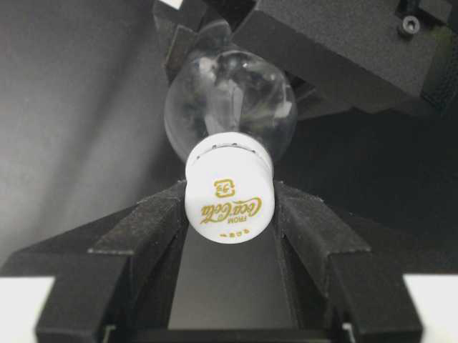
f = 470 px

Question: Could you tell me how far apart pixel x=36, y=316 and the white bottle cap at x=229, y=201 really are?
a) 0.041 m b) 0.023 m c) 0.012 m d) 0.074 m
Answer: d

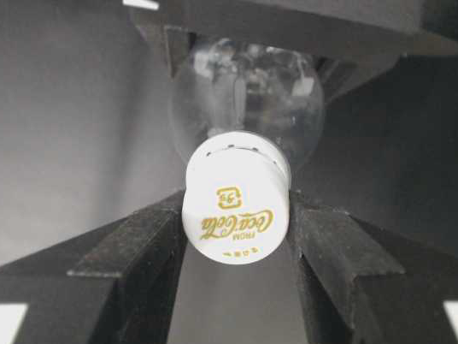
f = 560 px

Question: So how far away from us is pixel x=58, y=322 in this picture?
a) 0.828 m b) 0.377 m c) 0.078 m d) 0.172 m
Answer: c

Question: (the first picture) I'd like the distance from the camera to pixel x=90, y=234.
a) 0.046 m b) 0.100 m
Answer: b

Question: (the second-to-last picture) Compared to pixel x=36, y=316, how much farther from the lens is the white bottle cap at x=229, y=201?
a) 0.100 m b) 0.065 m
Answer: b

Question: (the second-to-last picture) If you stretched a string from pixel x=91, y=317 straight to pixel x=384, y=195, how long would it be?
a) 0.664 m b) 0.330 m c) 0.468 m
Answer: b

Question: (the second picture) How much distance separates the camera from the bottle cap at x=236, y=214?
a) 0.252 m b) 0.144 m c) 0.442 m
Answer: b

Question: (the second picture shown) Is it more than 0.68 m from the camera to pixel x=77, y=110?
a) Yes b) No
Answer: b

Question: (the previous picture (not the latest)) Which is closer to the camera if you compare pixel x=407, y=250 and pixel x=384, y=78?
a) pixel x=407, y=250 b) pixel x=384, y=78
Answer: a

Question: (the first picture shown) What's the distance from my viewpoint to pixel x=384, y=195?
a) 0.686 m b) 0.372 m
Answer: b

